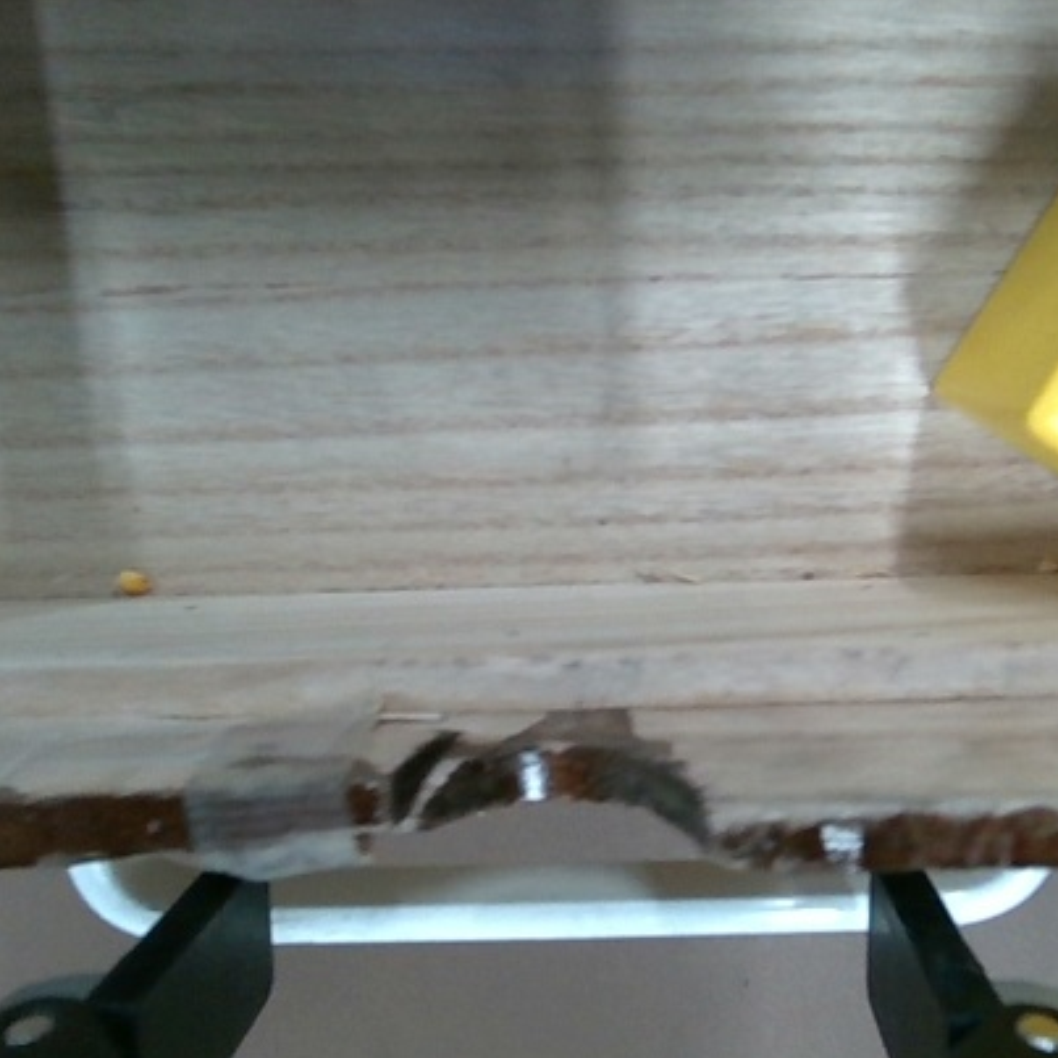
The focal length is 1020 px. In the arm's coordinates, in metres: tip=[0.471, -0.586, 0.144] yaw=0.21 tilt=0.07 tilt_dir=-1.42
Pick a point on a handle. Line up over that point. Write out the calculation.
Handle: at (547, 904)
Where the gripper would land: (569, 918)
Error right in the image ≈ -0.003 m
Error up in the image ≈ 0.004 m
Image right, in the arm's axes = (cos(yaw), sin(yaw)) = (cos(0.21), sin(0.21)) = (0.978, 0.208)
Image up, in the arm's axes = (-sin(yaw), cos(yaw)) = (-0.208, 0.978)
Move = error right * image right + error up * image up = -0.003 * (0.978, 0.208) + 0.004 * (-0.208, 0.978) = (-0.004, 0.003) m
Target = tip + move = (0.471, -0.586) + (-0.004, 0.003) = (0.467, -0.583) m
Length of the move = sqrt((-0.004)^2 + 0.003^2) = 0.005 m
Lined up already (within 0.02 m)? 0.005 < 0.02, so yes
